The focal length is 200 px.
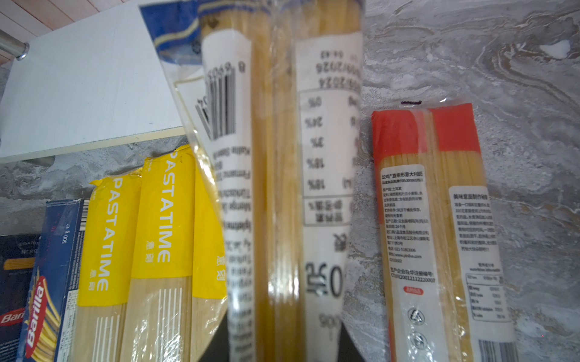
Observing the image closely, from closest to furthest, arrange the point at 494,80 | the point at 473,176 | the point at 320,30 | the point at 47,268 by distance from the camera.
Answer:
the point at 320,30 → the point at 473,176 → the point at 494,80 → the point at 47,268

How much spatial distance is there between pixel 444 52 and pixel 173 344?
42.0 cm

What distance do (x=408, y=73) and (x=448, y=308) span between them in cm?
22.0

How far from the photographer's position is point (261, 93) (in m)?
0.07

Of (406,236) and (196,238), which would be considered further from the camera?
(196,238)

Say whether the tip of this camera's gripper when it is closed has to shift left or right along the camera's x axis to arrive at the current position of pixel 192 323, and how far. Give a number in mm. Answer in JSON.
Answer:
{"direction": "left", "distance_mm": 91}

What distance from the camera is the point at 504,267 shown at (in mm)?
173

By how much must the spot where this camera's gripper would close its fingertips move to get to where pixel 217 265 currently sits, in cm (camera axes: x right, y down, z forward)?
(-6.6, 3.5, 12.0)

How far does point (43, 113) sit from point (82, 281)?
231 mm

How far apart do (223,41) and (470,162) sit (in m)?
0.21

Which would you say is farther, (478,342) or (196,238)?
(196,238)

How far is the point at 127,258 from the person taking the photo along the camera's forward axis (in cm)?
25.0

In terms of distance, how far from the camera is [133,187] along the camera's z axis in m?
0.27

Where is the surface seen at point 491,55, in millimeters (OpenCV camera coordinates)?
(226, -122, 214)

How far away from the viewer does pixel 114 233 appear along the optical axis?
254 millimetres

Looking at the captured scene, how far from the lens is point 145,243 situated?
0.796 ft

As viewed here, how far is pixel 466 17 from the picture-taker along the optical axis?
22.6cm

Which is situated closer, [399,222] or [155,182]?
[399,222]

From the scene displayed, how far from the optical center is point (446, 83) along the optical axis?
22.0 centimetres

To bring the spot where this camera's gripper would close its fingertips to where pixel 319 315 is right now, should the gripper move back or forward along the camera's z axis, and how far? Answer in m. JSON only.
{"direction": "back", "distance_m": 0.034}

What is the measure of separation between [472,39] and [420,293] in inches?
10.04

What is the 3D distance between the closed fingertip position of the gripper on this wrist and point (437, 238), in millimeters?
147

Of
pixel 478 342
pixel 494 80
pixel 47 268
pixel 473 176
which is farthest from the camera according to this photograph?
pixel 47 268

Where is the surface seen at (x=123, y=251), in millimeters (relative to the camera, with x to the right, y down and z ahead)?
(-192, 84, 251)

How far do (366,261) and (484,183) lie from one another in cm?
11.8

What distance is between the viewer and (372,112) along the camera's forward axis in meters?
0.23

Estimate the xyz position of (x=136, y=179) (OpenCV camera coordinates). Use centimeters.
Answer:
(-19.2, 0.1, 27.6)
